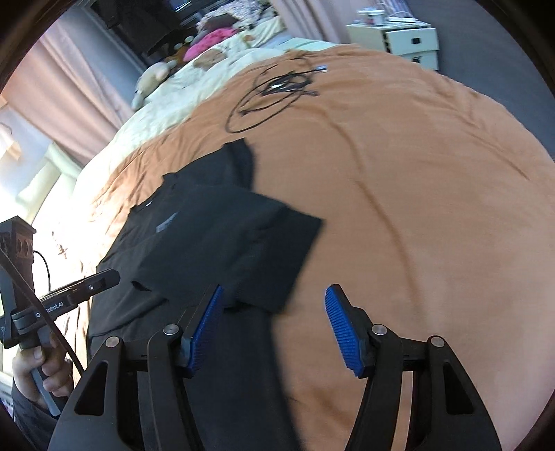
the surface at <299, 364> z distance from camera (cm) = 15.3
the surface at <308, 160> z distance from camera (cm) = 27.1
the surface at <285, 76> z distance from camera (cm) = 42.7
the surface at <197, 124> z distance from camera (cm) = 51.7
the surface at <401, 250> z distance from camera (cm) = 15.9
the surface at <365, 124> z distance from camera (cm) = 25.1
